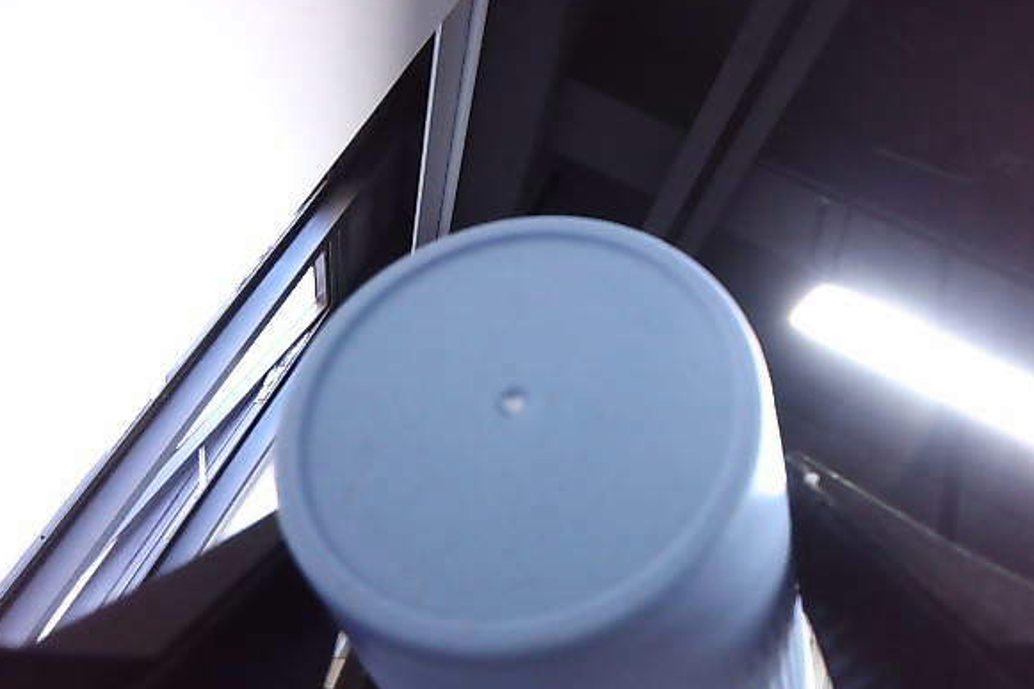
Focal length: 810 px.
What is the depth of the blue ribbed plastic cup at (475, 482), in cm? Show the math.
Physical span ≈ 5.8 cm
Endpoints: (278, 482), (783, 482)
Span in the image = 783 − 278 = 505 px
Depth = focal length × physical span / span in the image = 810 × 5.8 / 505 = 9.3 cm
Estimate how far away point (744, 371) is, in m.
0.09
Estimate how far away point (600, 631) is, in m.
0.08
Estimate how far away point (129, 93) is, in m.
1.11
